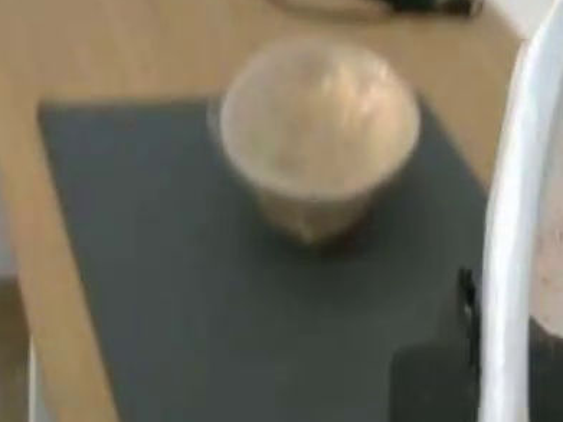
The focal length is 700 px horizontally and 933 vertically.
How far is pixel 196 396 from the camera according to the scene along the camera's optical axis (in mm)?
485

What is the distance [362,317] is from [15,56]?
365 millimetres

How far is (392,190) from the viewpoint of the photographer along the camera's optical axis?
0.668m

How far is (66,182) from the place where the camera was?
23.59 inches

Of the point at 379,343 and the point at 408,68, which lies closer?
the point at 379,343

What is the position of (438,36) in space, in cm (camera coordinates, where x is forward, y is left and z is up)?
(88.1, -19.9, 16.5)

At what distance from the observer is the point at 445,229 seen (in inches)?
25.35

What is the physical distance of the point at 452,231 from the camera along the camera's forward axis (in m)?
0.646

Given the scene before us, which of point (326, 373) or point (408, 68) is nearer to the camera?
point (326, 373)

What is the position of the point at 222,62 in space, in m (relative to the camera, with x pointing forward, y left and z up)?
(0.753, 0.055, 0.111)

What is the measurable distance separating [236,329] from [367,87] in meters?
0.236

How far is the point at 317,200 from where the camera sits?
52.8 cm

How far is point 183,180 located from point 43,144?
111mm

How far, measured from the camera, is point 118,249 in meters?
0.560

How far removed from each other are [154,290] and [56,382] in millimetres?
92

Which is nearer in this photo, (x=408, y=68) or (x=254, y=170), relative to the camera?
(x=254, y=170)

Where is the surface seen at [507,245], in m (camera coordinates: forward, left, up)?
(0.107, -0.036, -0.004)

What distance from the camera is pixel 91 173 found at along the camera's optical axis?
610mm

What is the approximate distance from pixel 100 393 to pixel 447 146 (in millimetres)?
415

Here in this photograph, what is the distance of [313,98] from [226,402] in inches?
10.12

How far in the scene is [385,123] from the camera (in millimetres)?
650
